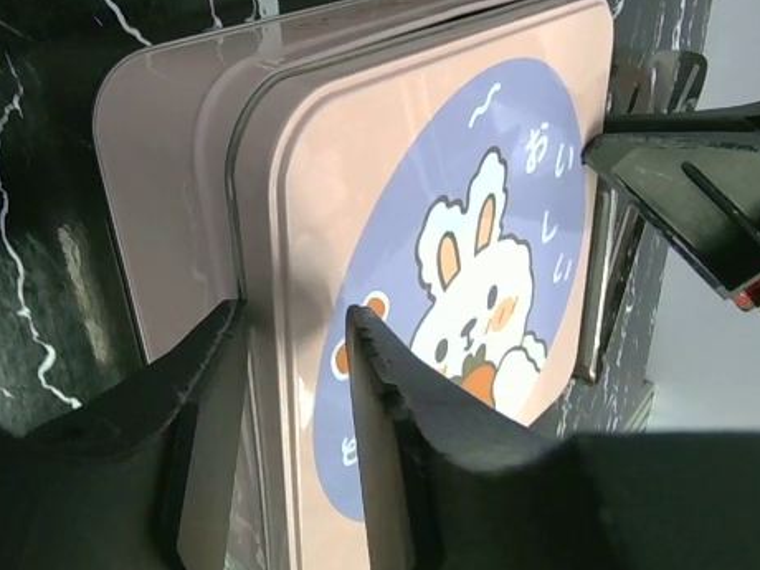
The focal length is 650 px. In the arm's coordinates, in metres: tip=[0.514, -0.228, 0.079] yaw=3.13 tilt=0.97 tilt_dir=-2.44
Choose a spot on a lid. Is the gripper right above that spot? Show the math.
Lid: at (410, 180)
Going straight down, the gripper lands at: (296, 315)
Error right in the image ≈ 0.040 m
Error up in the image ≈ 0.026 m
Image right, in the arm's axes = (cos(yaw), sin(yaw)) = (cos(3.13), sin(3.13)) = (-1.000, 0.012)
Image up, in the arm's axes = (-sin(yaw), cos(yaw)) = (-0.012, -1.000)
Move = error right × image right + error up × image up = 0.040 × (-1.000, 0.012) + 0.026 × (-0.012, -1.000) = (-0.040, -0.026) m
Goal = tip + move = (0.514, -0.228) + (-0.040, -0.026) = (0.474, -0.254) m
Length of the move = √((-0.040)² + (-0.026)²) = 0.048 m
Lined up (within 0.02 m)? 0.048 ≥ 0.02, so no
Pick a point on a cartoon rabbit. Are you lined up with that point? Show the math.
Cartoon rabbit: at (476, 275)
Going straight down, the gripper lands at: (296, 315)
Error right in the image ≈ 0.085 m
Error up in the image ≈ -0.012 m (measured in the arm's xy plane; from this camera angle, the point appears above the landing spot)
Image right, in the arm's axes = (cos(yaw), sin(yaw)) = (cos(3.13), sin(3.13)) = (-1.000, 0.012)
Image up, in the arm's axes = (-sin(yaw), cos(yaw)) = (-0.012, -1.000)
Move = error right × image right + error up × image up = 0.085 × (-1.000, 0.012) + (-0.012) × (-0.012, -1.000) = (-0.085, 0.013) m
Goal = tip + move = (0.514, -0.228) + (-0.085, 0.013) = (0.429, -0.215) m
Length of the move = √((-0.085)² + 0.013²) = 0.086 m
Lined up (within 0.02 m)? 0.086 ≥ 0.02, so no
